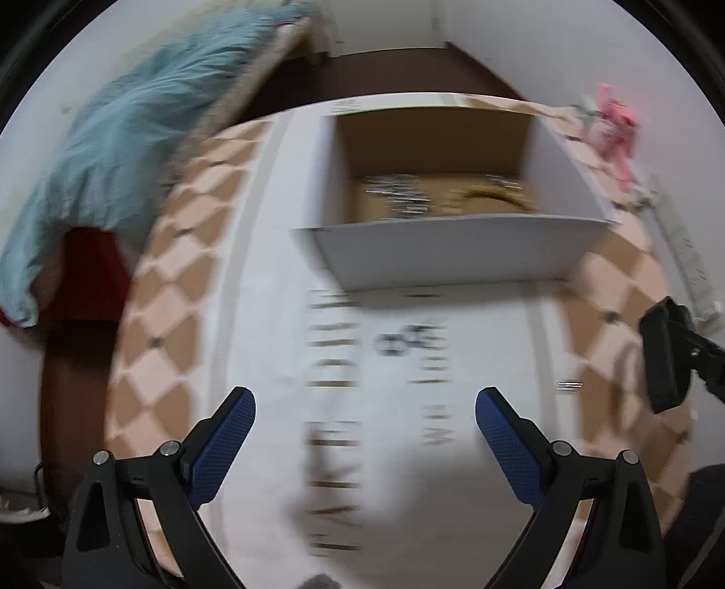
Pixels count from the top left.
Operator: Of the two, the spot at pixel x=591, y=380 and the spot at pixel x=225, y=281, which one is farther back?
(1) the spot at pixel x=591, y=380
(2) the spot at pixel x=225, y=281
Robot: 2
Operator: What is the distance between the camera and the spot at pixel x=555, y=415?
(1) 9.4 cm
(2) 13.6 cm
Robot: 2
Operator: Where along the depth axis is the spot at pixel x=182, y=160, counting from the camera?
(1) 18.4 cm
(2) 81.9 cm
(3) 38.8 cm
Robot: 3
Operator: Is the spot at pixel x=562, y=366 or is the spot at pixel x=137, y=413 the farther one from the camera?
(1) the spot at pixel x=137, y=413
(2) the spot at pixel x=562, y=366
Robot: 1
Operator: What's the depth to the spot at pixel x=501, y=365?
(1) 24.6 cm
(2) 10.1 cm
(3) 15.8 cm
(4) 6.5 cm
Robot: 3
